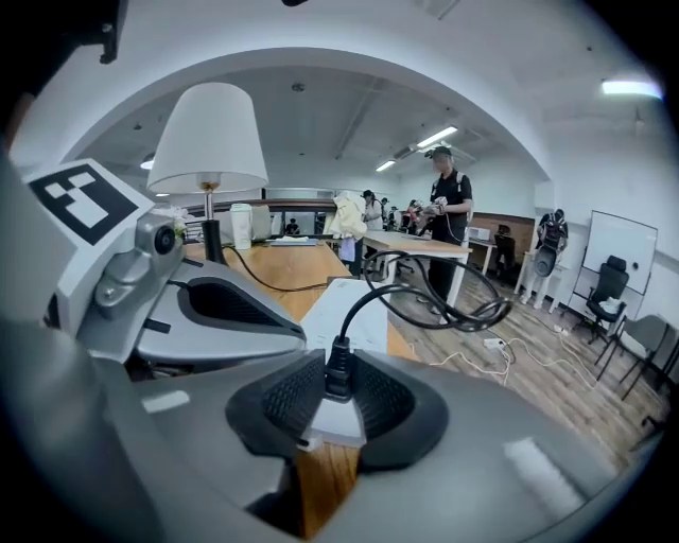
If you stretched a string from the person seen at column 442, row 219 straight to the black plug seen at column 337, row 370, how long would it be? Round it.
175 centimetres
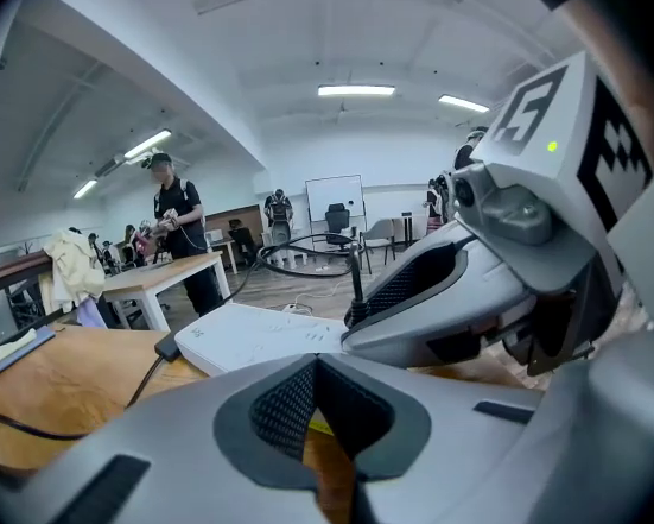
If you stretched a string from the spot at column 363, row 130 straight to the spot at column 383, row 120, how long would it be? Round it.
57 centimetres
